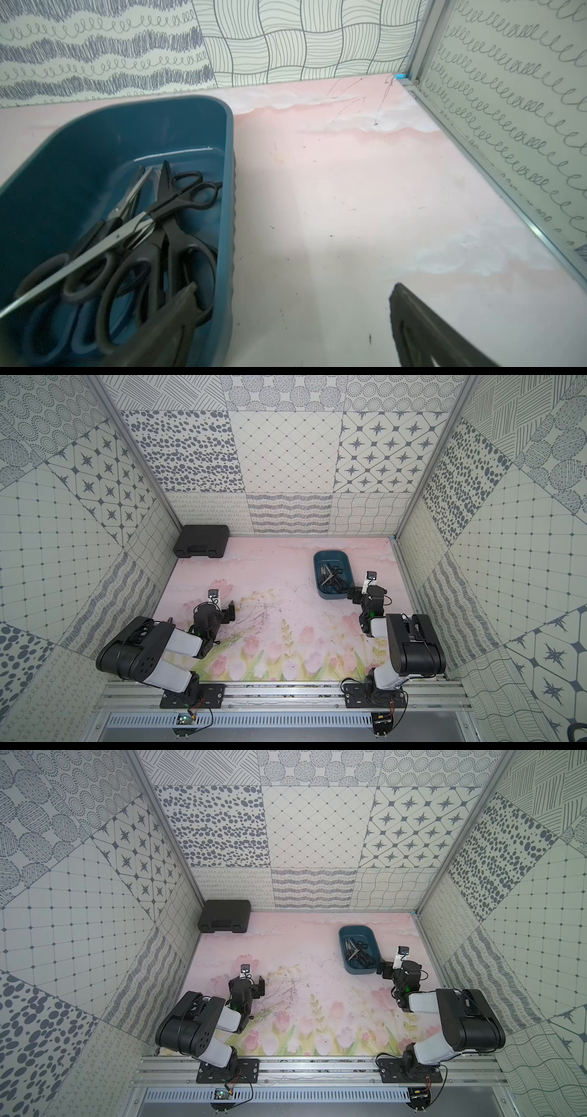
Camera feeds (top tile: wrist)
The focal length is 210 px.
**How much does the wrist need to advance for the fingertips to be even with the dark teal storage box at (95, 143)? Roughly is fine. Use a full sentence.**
Along where the gripper points, the separation between its tips and the dark teal storage box at (95, 143) is 0.15 m.

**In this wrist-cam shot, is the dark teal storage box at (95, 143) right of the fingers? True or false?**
false

